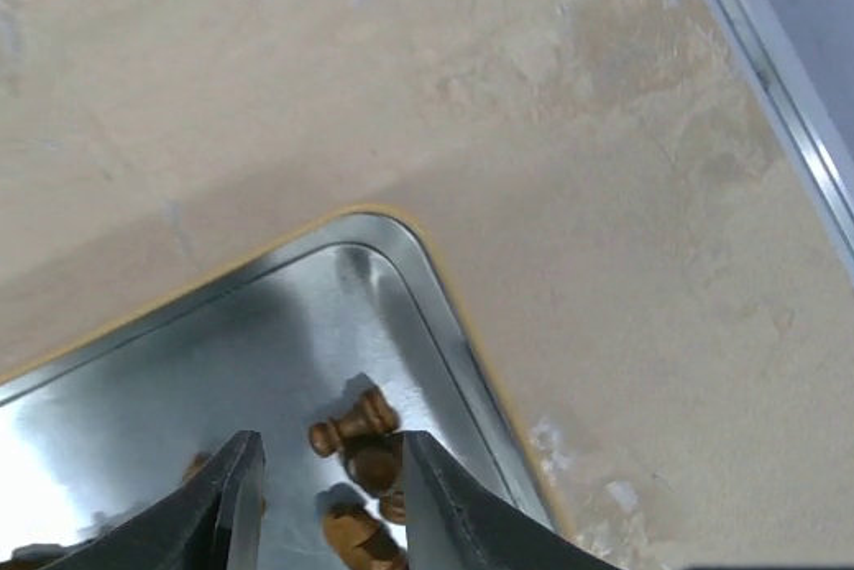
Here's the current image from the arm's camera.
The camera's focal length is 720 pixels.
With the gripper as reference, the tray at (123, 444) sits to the left.
